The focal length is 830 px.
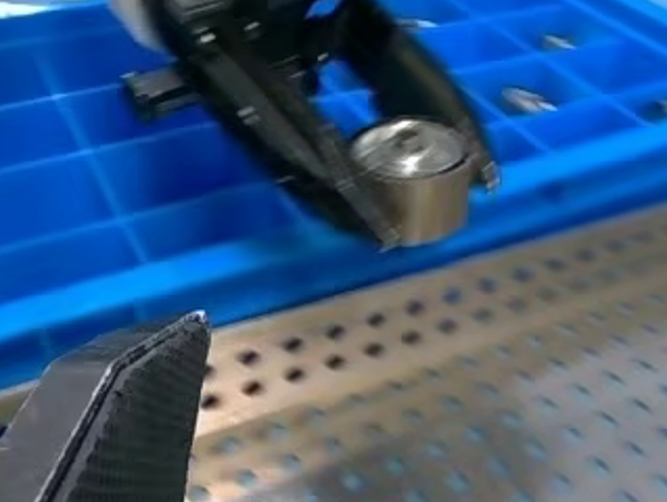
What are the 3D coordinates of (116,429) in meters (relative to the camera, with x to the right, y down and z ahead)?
(-0.019, 0.016, 0.074)

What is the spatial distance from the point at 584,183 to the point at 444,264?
0.209ft

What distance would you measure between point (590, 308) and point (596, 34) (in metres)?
0.188

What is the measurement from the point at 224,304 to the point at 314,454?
57 millimetres

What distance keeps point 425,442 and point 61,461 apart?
21.2 cm

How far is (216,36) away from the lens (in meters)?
0.227

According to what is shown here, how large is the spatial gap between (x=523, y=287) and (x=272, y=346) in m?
0.100

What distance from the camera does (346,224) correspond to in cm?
22.8

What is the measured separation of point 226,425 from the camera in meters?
0.268

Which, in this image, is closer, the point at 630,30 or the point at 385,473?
the point at 385,473

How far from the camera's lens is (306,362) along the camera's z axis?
0.271m

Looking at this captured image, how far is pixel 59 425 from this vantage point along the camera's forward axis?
0.071m

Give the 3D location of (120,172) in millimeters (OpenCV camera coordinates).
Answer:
(-83, -30, 328)

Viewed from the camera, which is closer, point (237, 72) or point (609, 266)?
point (237, 72)

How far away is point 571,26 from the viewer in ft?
1.482

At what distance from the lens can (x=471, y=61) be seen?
0.431 meters

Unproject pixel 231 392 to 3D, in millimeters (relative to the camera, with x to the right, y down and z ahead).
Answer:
(-32, 45, 263)

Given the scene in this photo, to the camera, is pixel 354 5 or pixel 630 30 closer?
pixel 354 5

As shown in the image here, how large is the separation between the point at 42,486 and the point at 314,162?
6.32 inches

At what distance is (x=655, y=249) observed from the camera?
324mm

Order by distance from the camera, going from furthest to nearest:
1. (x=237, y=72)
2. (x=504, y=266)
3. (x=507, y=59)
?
(x=507, y=59)
(x=504, y=266)
(x=237, y=72)

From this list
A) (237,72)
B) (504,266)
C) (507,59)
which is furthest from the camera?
(507,59)

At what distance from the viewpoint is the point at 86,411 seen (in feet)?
0.240
